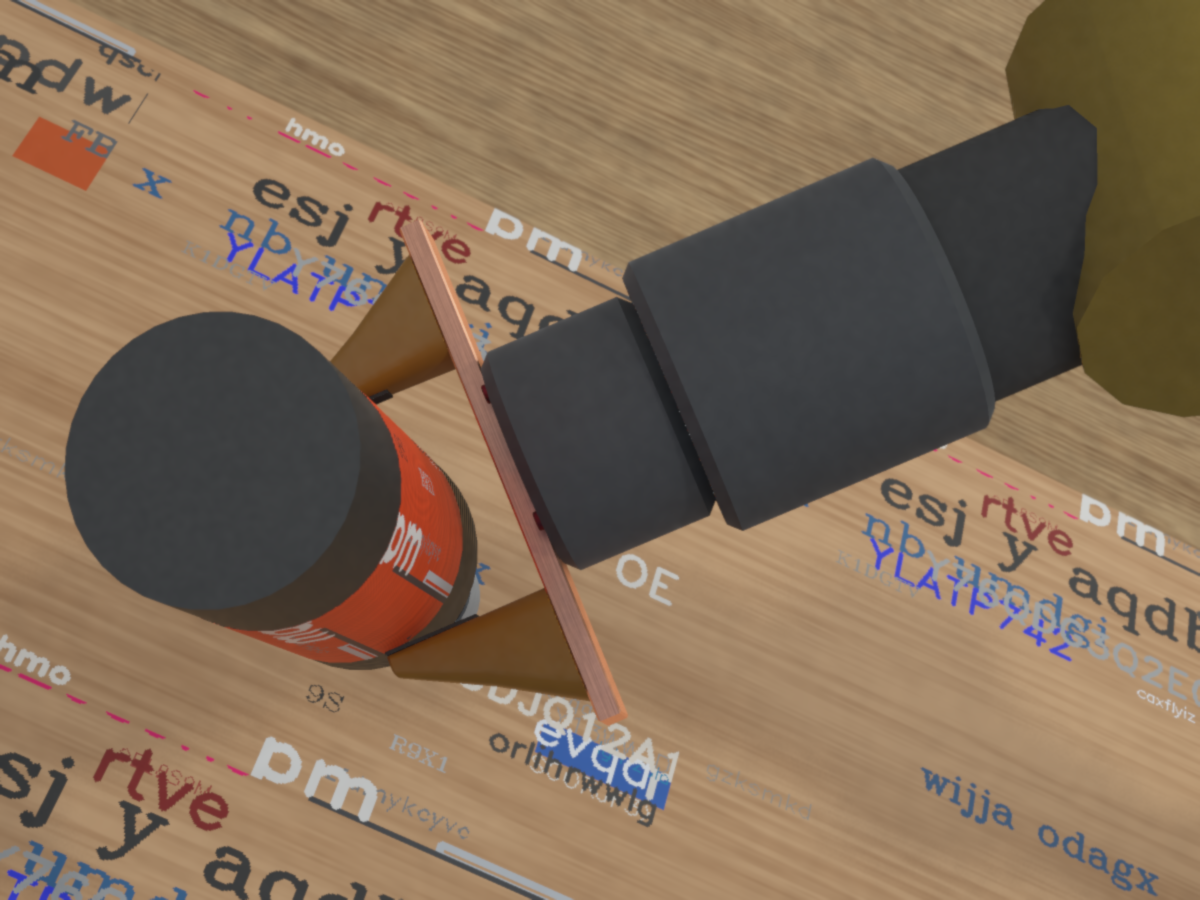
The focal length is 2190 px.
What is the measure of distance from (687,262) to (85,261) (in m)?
0.451

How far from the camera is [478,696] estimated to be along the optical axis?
0.852 m

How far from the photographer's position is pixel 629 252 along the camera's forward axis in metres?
2.298

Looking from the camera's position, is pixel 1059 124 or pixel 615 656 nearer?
pixel 1059 124

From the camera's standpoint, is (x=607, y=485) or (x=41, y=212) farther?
(x=41, y=212)

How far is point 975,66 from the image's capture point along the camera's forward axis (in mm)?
2747

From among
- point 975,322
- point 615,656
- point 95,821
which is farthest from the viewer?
point 615,656

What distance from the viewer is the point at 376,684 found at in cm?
83.7

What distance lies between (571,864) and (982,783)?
0.200m

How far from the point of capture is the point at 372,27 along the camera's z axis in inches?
92.65

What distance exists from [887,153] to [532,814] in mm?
1844

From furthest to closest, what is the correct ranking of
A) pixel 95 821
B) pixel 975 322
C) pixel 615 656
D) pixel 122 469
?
pixel 615 656 → pixel 95 821 → pixel 975 322 → pixel 122 469

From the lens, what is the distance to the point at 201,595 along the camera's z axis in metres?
0.428

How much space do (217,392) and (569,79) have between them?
6.670ft

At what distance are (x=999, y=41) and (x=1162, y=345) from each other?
2.365m

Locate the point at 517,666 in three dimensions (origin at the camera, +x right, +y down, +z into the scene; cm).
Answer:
(-2.0, 5.2, 52.6)

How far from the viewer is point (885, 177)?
519mm

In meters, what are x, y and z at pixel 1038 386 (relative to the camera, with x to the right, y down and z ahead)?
(0.485, -0.070, 2.424)

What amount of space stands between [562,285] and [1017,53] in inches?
18.38

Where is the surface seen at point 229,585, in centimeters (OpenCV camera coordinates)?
(-7.2, 2.6, 42.7)

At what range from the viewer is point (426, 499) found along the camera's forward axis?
49.6cm

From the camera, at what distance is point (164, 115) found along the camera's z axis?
3.189ft
